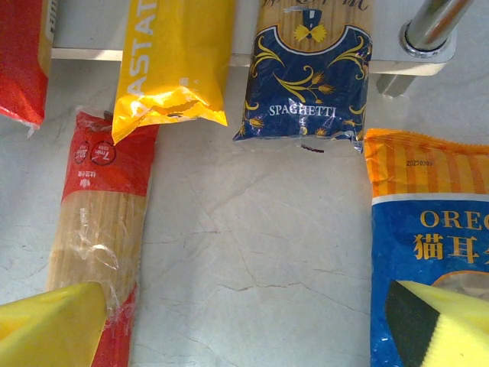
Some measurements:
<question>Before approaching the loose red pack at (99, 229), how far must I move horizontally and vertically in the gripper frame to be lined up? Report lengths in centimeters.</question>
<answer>The gripper should go 12.0 centimeters left and 7.2 centimeters down.</answer>
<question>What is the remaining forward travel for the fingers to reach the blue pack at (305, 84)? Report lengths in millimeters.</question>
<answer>Approx. 121 millimeters.</answer>
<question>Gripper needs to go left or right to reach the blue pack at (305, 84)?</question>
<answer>Pretty sure it's right.</answer>
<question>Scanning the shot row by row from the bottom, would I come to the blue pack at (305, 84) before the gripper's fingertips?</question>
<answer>No.</answer>
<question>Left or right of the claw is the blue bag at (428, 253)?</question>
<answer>Right.</answer>
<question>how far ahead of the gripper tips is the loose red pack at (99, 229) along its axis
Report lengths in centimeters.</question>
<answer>13.9 centimeters or so.</answer>
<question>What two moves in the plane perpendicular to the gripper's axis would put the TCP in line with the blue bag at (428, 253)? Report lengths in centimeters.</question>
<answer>Aligning the claw with the blue bag at (428, 253) in the end effector's frame takes 11.6 centimeters right and 4.9 centimeters down.</answer>
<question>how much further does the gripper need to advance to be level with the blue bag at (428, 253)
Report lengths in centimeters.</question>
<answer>It's 8.1 centimeters.</answer>
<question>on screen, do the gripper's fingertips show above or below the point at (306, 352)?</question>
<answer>In the shot, the gripper's fingertips are above the point at (306, 352).</answer>
